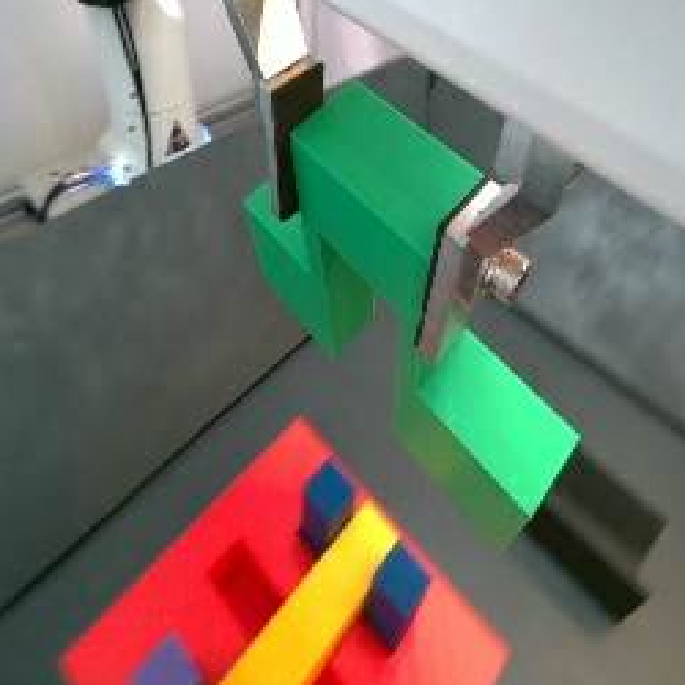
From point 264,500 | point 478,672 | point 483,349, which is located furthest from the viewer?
point 264,500

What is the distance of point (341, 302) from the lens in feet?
0.692

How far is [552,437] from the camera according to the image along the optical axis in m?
0.163

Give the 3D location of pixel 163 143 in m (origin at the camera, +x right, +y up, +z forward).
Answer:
(-0.238, 0.198, 0.562)

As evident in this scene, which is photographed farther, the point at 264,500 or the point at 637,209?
the point at 637,209

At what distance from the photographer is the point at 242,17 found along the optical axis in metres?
0.132

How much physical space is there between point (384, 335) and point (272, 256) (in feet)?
1.152

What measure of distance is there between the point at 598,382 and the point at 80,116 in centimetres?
87.2

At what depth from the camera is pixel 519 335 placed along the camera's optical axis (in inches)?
23.14

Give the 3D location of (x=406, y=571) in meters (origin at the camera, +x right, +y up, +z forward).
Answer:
(0.044, -0.117, 0.291)

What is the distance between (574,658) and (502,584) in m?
0.069

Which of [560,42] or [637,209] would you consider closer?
[560,42]

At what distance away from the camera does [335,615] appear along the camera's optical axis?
29.8cm

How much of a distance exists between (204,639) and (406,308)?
0.869ft

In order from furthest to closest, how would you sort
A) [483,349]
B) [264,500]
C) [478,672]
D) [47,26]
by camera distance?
1. [47,26]
2. [264,500]
3. [478,672]
4. [483,349]

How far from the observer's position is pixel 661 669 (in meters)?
0.374

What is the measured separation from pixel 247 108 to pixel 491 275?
0.904 m

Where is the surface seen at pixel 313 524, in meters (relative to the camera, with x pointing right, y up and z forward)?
(-0.022, -0.105, 0.327)

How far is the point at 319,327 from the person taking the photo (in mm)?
225

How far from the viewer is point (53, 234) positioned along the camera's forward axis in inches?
14.85

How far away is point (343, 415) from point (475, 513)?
0.309 metres

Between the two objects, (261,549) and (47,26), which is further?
(47,26)

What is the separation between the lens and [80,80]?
712mm
